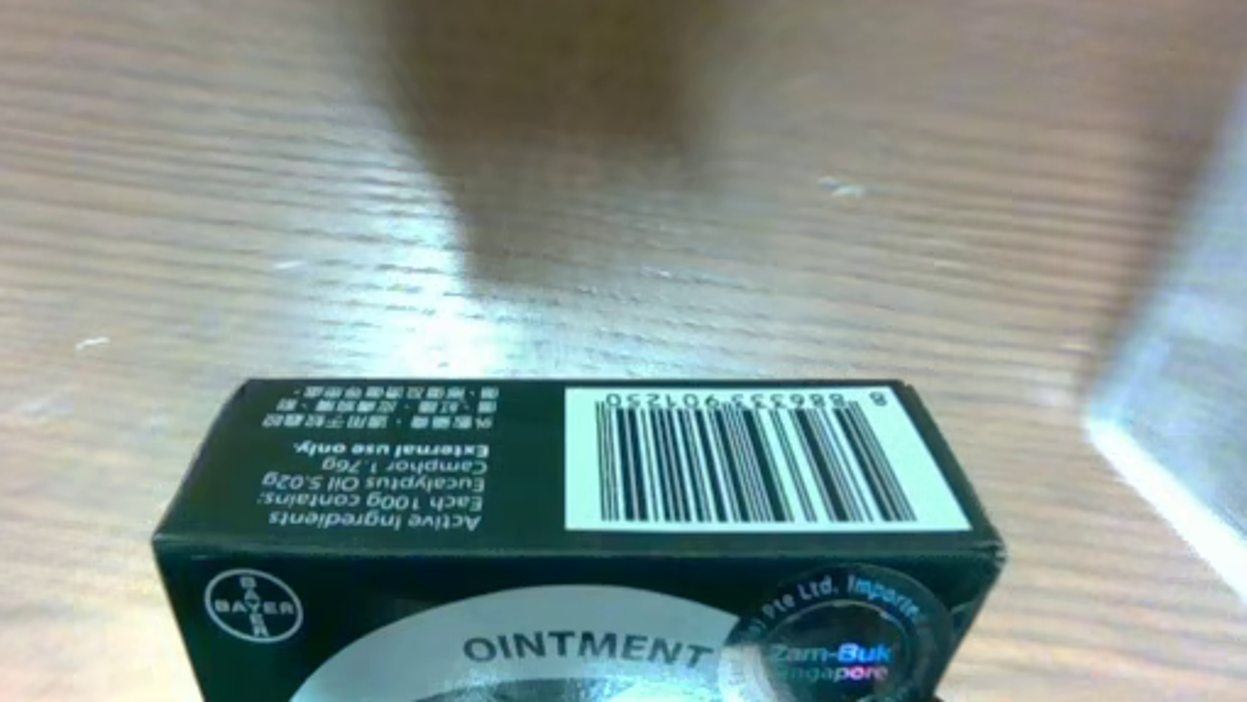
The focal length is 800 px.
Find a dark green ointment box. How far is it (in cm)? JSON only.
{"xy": [578, 607], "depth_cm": 5.7}
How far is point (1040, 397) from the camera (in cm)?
17.5
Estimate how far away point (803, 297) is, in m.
0.163
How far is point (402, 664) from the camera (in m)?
0.061
